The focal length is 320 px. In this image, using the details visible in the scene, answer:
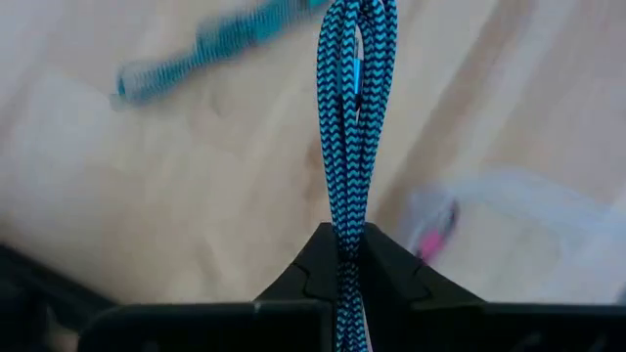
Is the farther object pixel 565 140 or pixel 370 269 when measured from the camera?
pixel 565 140

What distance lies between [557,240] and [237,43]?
10.29 inches

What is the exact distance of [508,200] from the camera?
0.221m

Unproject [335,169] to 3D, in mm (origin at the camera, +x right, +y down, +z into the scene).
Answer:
(6, -3, 94)

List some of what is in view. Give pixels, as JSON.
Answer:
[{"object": "teal braided cable", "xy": [350, 116]}]

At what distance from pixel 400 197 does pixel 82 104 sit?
224mm

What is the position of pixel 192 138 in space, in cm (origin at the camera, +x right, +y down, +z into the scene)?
(-8.3, -2.7, 21.3)

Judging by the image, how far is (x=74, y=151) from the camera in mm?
213

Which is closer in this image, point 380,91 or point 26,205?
point 380,91

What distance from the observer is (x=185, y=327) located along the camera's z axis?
0.036 meters

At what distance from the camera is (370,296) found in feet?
0.270

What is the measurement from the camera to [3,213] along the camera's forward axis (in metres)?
0.216

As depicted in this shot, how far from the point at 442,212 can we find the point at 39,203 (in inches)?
10.99

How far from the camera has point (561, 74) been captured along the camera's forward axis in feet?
0.700

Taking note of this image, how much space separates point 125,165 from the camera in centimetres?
21.4

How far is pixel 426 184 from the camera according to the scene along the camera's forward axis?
21.9 cm

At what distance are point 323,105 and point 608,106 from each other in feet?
0.771
